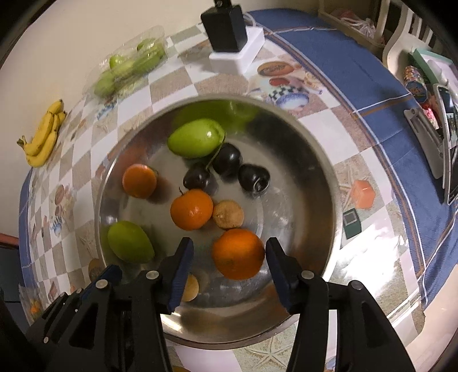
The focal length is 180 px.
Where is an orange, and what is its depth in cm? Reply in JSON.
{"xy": [237, 253], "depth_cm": 11.1}
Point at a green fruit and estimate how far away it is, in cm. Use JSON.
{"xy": [128, 240], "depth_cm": 13.9}
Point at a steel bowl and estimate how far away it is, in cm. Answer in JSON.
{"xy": [229, 314], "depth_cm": 13.4}
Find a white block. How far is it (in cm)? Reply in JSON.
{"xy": [236, 63], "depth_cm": 17.7}
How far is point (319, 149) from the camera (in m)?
0.121
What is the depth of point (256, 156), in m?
0.163
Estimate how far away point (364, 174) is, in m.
0.137
